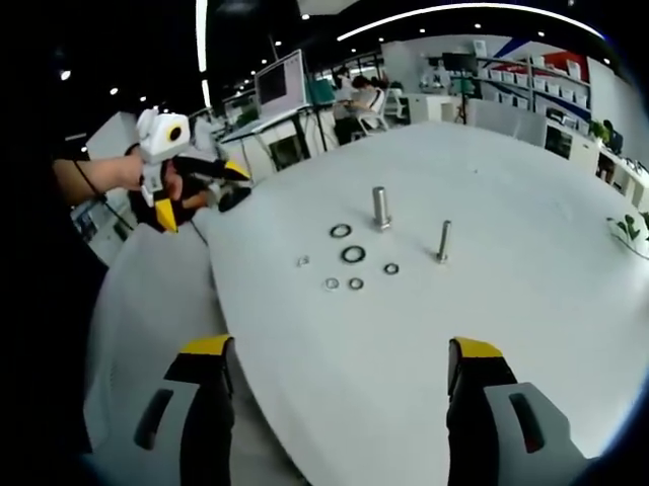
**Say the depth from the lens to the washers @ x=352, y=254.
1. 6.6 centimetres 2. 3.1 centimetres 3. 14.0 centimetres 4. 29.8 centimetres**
4.

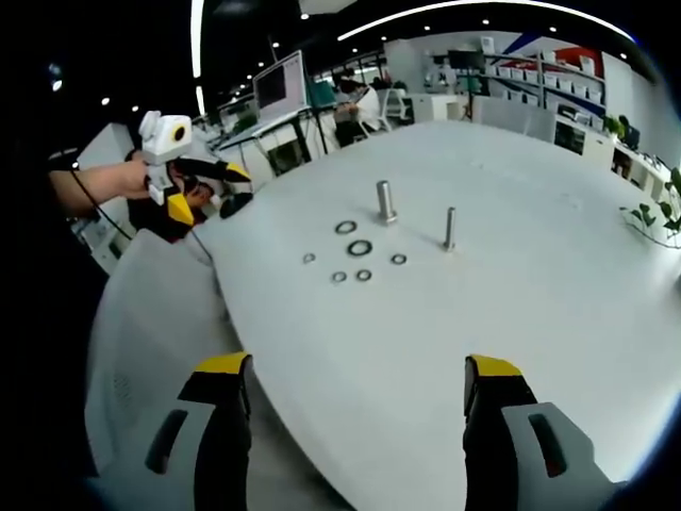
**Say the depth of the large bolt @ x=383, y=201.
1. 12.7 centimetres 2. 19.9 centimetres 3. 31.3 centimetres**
3.

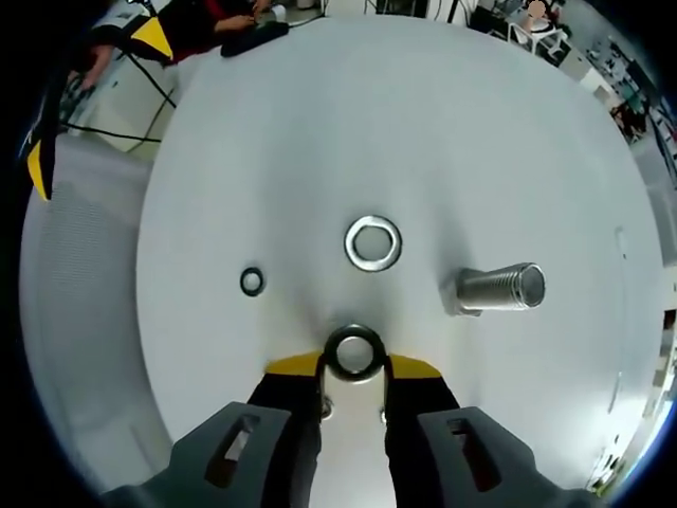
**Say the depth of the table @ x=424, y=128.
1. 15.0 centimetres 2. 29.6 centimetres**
1.

